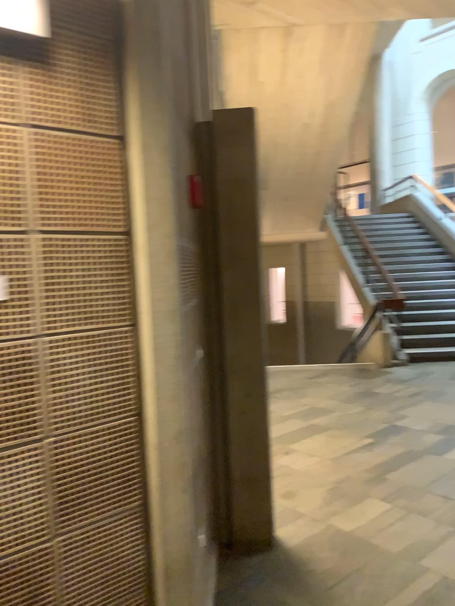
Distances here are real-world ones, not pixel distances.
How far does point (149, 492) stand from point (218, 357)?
1.21 metres

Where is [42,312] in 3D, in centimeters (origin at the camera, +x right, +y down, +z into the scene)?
(-46, 3, 123)

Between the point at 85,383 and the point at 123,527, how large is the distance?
428 mm

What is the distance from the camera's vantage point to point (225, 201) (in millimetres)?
2523

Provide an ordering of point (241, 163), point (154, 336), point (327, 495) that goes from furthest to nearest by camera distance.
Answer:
point (327, 495) > point (241, 163) > point (154, 336)

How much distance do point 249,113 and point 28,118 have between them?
1.57 meters

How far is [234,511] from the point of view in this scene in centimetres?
263

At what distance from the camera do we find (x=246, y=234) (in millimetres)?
2533

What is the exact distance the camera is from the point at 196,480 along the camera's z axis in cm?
206

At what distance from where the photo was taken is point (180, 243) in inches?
87.4

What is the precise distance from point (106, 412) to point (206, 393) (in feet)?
4.32

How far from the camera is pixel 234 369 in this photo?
102 inches

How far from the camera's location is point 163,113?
1.47 m

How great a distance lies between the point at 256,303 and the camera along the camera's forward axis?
2.58 meters

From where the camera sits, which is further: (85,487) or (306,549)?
(306,549)

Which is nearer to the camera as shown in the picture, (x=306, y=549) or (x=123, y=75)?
(x=123, y=75)

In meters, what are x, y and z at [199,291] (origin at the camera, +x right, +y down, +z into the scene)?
(-0.15, -0.05, 2.59)

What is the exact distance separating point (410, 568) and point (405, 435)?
1.91 metres

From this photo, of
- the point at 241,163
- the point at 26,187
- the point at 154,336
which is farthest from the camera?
the point at 241,163

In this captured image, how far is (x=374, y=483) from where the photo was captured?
10.9ft

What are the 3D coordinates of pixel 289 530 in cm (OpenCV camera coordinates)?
(34, 127, 278)

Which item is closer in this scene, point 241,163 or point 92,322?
point 92,322

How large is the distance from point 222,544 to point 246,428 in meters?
0.63
